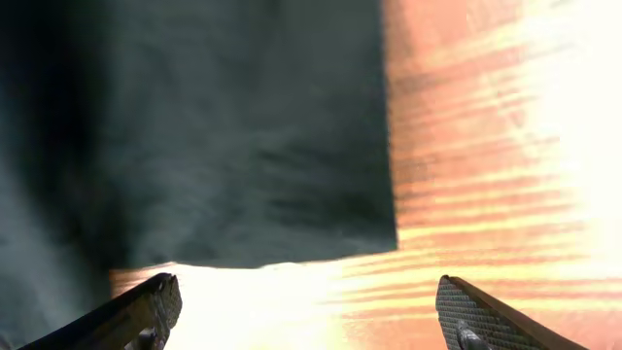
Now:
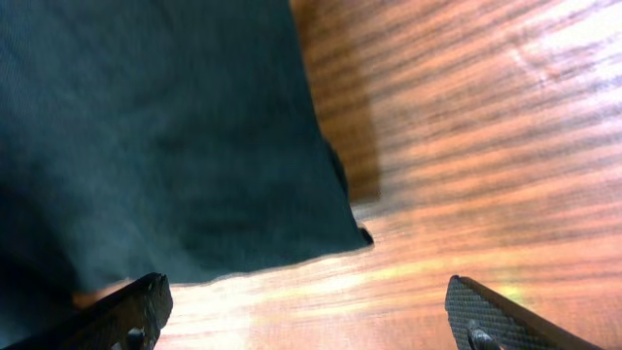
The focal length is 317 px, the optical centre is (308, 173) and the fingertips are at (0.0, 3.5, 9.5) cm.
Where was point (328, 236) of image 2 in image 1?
[373, 237]
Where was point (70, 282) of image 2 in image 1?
[121, 258]
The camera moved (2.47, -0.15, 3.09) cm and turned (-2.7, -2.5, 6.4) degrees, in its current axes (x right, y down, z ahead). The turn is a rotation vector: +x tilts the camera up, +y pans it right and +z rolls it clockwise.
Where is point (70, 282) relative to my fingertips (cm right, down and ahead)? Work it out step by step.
In image 1: (121, 258)
Lens distortion: small
Without the rotation = (121, 258) rotated by (2.7, 2.5, -6.4) degrees = (151, 259)
Parallax in x = 151 - 70 = 81 px
Pixels from centre = 151 - 308 = -157 px
Depth = (focal length * move right - pixels from centre * move ahead) / parallax = (317 * 2.47 - (-157) * 3.09) / 81 = (782.99 - (-485.13)) / 81 = 1268.12 / 81 = 15.7 cm
Right of the camera: about -11.9 cm
Down from the camera: about 5.5 cm
From the fingertips = (right, down, depth) - fingertips = (-11.9, 5.5, 15.7) - (0.0, 3.5, 9.5) = (-11.9, 2.0, 6.2) cm
Between the fingers? no
